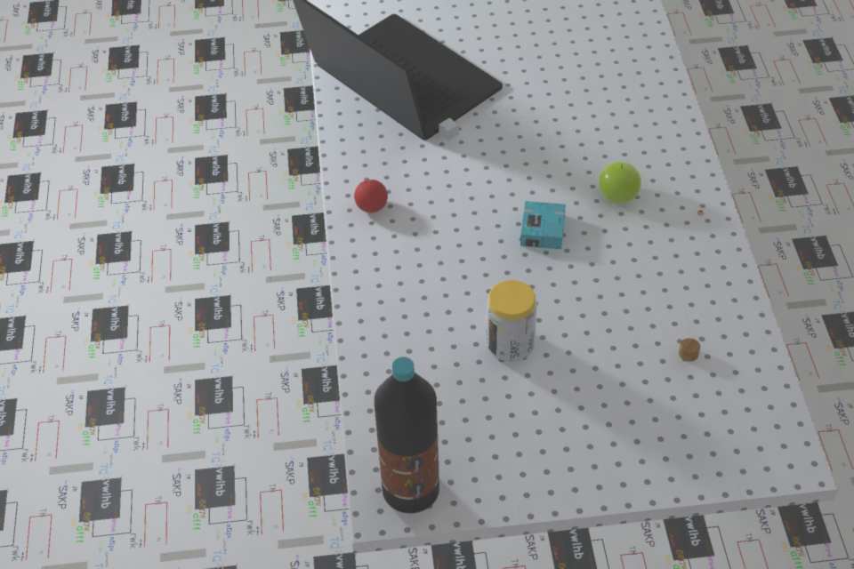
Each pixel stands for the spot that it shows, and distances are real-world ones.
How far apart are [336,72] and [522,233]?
558mm

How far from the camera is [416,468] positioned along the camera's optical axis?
1.955 metres

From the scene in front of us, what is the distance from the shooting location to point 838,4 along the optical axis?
3973 mm

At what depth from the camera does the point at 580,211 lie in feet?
8.015

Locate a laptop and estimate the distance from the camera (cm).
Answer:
[390,80], 248.4 cm

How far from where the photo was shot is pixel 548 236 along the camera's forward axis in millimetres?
2364

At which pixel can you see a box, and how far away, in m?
[543, 225], 2.381 m

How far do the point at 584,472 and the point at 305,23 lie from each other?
1057mm

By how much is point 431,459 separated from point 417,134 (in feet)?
2.662

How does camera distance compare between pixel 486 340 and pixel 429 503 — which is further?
pixel 486 340

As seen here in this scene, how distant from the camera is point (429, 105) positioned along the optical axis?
261.7 cm

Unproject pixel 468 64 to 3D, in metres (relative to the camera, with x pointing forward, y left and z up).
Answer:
(2.694, -0.082, 0.437)

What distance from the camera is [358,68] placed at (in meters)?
2.557

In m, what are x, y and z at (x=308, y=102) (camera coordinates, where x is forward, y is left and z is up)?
(3.750, 0.328, 0.503)

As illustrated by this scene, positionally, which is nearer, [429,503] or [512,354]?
[429,503]

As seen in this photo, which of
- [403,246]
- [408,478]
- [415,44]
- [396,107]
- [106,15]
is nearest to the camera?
[408,478]

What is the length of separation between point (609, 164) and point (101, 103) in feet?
6.026

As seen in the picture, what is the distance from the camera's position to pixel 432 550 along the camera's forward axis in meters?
2.835

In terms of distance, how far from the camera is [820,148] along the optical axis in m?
3.583
